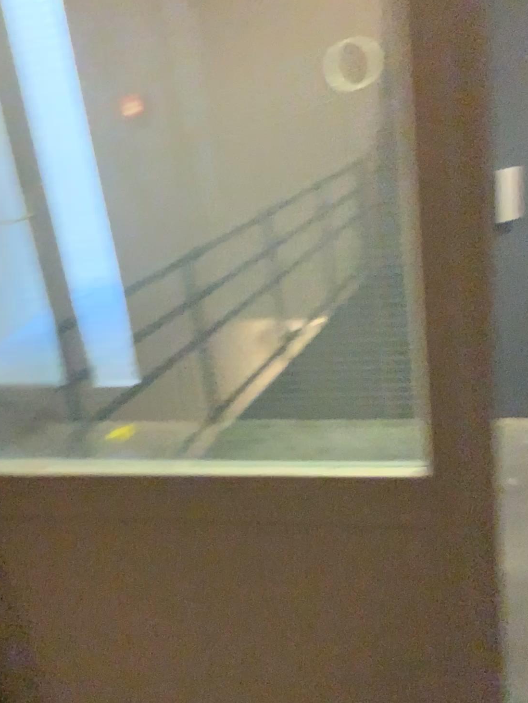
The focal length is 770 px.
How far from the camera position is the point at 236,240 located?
3.24 feet

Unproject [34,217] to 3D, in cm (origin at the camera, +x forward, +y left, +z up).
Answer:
(102, 30, 17)

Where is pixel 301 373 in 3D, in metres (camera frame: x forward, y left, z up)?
(1.03, -0.05, -0.03)

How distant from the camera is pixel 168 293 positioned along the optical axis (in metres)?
1.04

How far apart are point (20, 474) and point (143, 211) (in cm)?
47

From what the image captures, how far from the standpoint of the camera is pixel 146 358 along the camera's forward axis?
1.08m

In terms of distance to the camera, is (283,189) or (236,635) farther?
(236,635)

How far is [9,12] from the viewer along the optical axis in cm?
94

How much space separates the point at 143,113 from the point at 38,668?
95 centimetres

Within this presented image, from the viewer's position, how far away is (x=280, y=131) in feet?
3.03

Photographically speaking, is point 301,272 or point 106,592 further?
point 106,592

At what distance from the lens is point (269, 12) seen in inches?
34.6

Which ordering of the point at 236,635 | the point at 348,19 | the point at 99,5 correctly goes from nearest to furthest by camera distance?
the point at 348,19, the point at 99,5, the point at 236,635

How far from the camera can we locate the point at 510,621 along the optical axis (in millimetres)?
2286

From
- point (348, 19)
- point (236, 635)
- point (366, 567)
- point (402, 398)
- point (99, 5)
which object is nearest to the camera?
point (348, 19)

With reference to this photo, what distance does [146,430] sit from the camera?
44.8 inches

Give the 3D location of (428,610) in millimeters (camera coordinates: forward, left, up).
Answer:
(1104, -239, -378)

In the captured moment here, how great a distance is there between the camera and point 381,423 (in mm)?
1037

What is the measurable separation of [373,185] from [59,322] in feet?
1.53

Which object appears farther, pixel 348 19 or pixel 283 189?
pixel 283 189

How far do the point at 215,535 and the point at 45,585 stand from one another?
34cm

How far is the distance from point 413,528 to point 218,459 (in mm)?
293

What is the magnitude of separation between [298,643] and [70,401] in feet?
1.67
